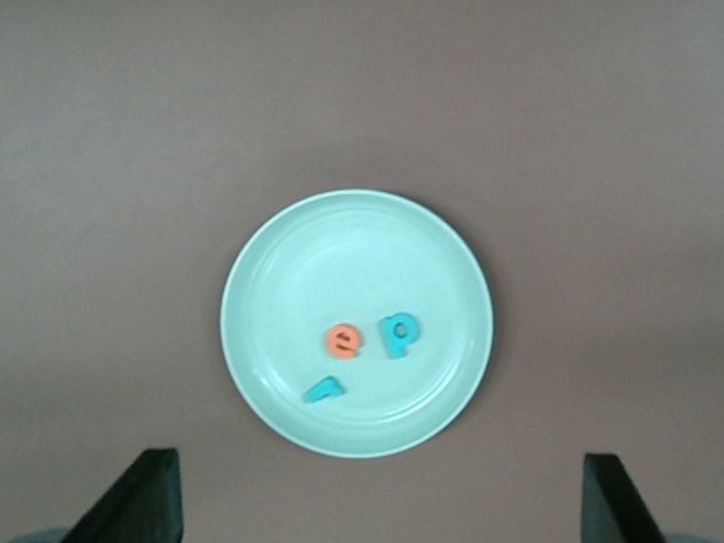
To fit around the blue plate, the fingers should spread 20cm.
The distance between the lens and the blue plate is 52cm.
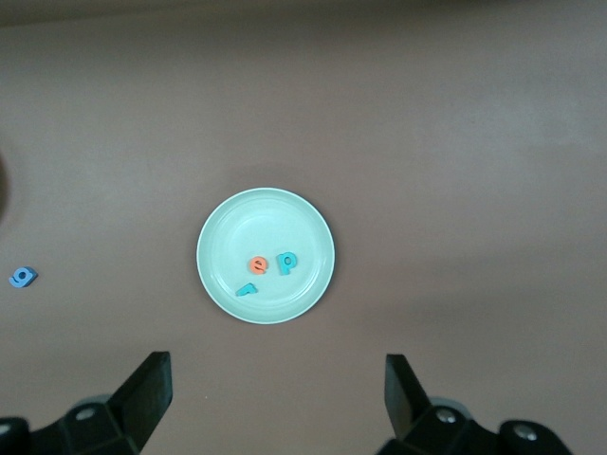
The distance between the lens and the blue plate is 55cm.
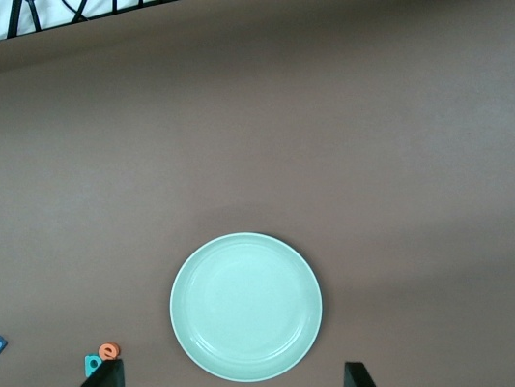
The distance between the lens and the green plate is 51cm.
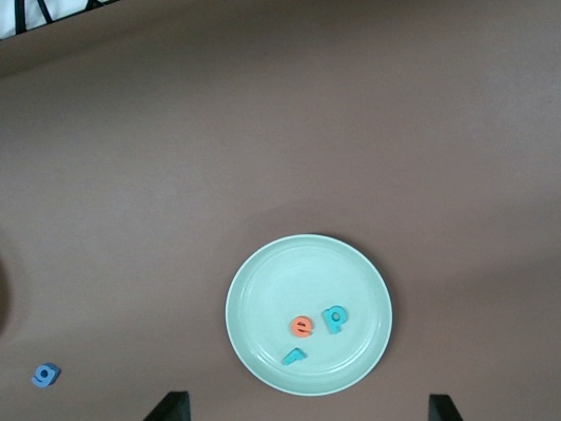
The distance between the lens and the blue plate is 50cm.
